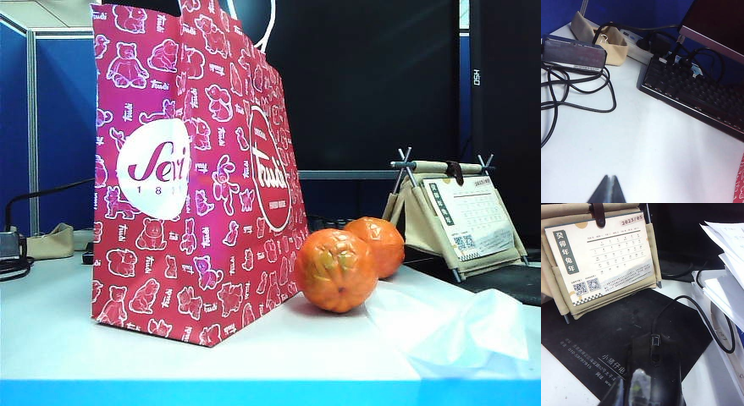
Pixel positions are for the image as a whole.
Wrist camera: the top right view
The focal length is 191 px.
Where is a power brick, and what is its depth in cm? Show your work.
Position in the image: (572, 54)
Edges: (543, 47), (605, 60)
Size in pixels = √((605 − 543)² + (60 − 47)²) = 63 px
True size ≈ 10.9 cm
Distance from the camera = focal length × true size ÷ size in pixels = 191 × 10.9 ÷ 63 = 33.0 cm
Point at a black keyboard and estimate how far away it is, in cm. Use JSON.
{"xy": [701, 95], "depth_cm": 43.6}
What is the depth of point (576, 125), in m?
0.272
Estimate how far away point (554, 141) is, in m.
0.240
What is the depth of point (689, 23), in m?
0.360
